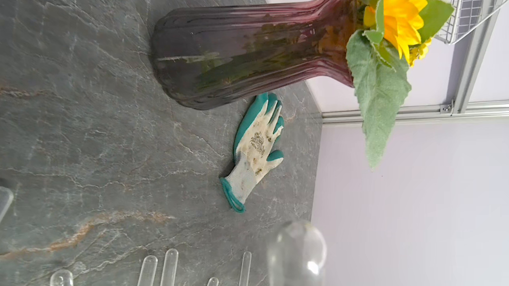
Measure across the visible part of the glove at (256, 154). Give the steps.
Actual span ≈ 20.7 cm
Edge pixels: (237, 211), (276, 97)
Span in pixels = √((276 − 237)² + (211 − 97)²) = 120 px
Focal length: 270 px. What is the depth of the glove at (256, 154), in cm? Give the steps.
Depth = focal length × actual span ÷ span in pixels = 270 × 20.7 ÷ 120 = 46.6 cm
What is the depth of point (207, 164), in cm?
36.3
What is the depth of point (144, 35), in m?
0.27
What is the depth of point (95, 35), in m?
0.23
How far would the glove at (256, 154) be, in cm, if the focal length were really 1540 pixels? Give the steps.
Depth = focal length × actual span ÷ span in pixels = 1540 × 20.7 ÷ 120 = 265.6 cm
